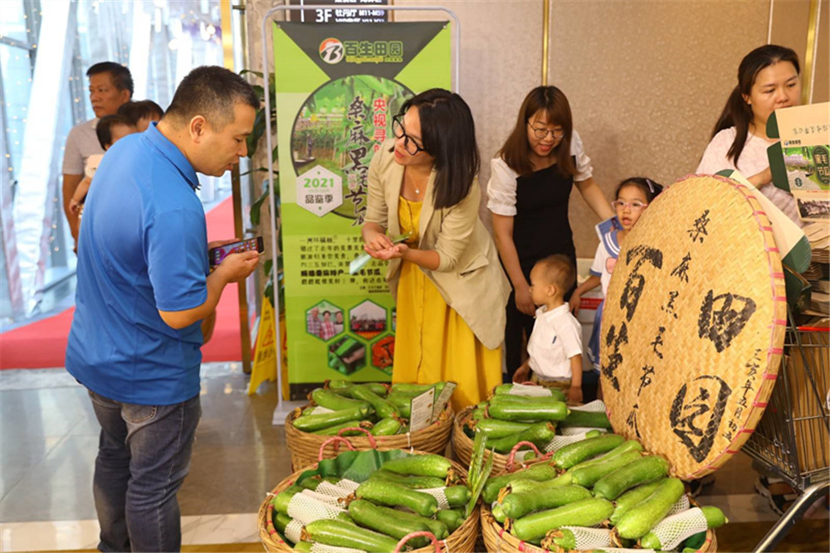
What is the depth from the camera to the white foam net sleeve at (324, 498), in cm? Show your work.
Edges: (301, 493), (343, 506)
Physical size across the line of sight ≈ 11.1 cm
Size in the image = √((343 - 301)² + (506 - 493)²) = 44 px
Focal length ≈ 730 px
Distance from the camera = focal length × physical size / size in the image = 730 × 11.1 / 44 = 184.2 cm
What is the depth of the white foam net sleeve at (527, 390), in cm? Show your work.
Edges: (509, 389), (552, 393)
Physical size across the line of sight ≈ 13.6 cm
Size in the image = √((552 - 509)² + (393 - 389)²) = 43 px
Distance from the camera = focal length × physical size / size in the image = 730 × 13.6 / 43 = 230.9 cm
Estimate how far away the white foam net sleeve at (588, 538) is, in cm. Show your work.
Edges: (564, 530), (610, 530)
Physical size across the line of sight ≈ 10.0 cm
Size in the image = 610 - 564 = 46 px
Distance from the camera = focal length × physical size / size in the image = 730 × 10.0 / 46 = 158.7 cm
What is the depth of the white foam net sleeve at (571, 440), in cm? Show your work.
Edges: (545, 451), (598, 430)
Physical size across the line of sight ≈ 16.4 cm
Size in the image = √((598 - 545)² + (451 - 430)²) = 57 px
Distance from the camera = focal length × physical size / size in the image = 730 × 16.4 / 57 = 210.0 cm
